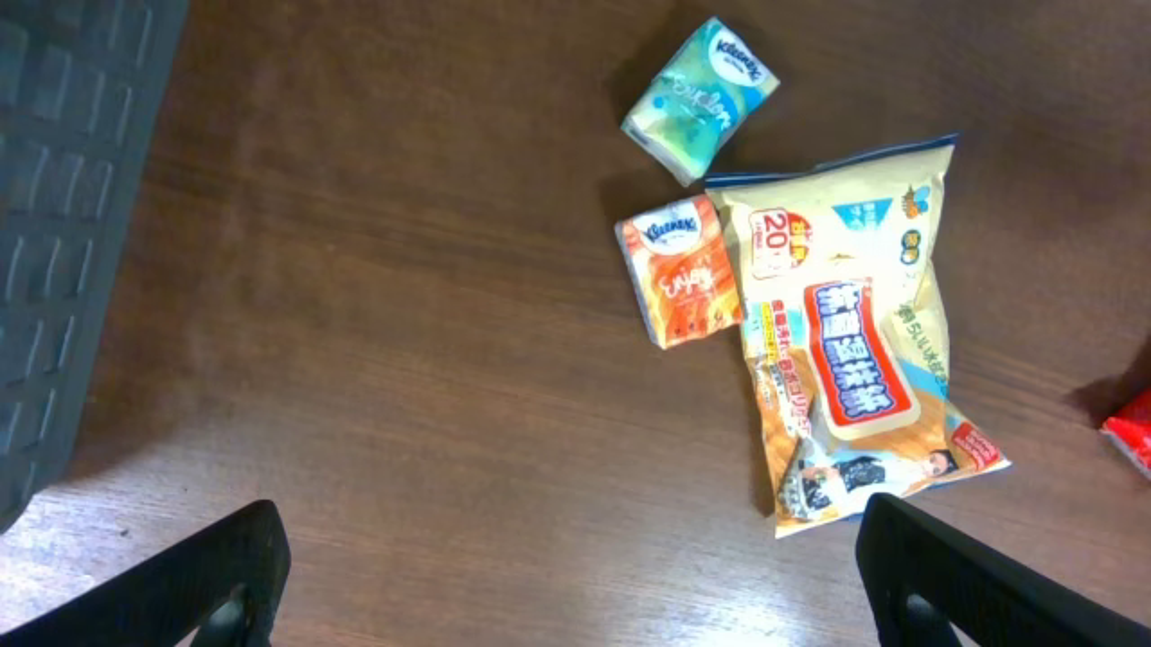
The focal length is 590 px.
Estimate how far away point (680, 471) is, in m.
0.358
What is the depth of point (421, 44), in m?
0.324
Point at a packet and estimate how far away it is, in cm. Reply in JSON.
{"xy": [829, 227], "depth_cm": 32.4}
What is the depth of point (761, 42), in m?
0.345
